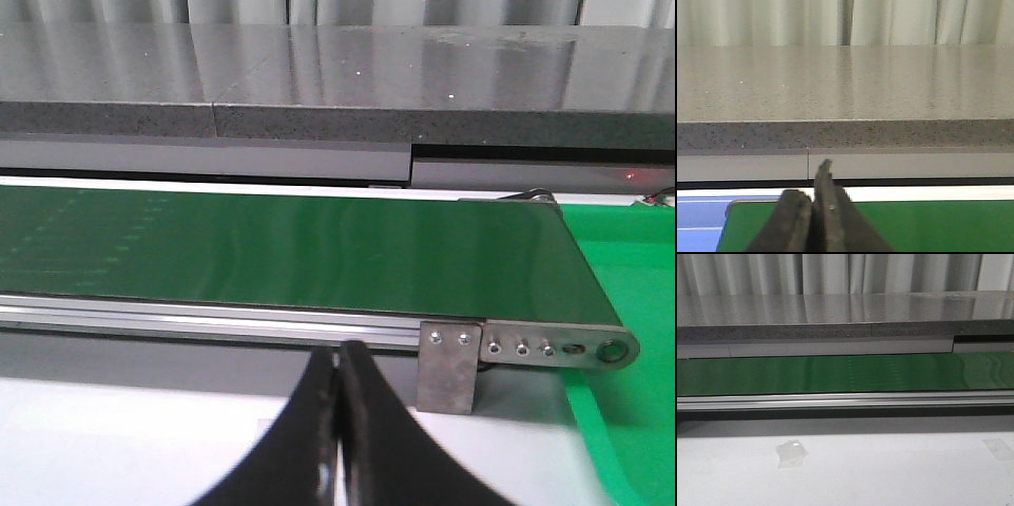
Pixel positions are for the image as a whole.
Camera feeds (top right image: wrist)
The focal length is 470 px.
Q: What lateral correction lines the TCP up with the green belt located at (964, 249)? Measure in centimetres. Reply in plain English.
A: The lateral shift required before the jaws line up with the green belt located at (964, 249) is 12.2 cm to the right.
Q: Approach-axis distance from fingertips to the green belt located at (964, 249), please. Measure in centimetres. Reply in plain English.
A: Along the tool axis, the green belt located at (964, 249) sits beyond the tool tip by 20.9 cm.
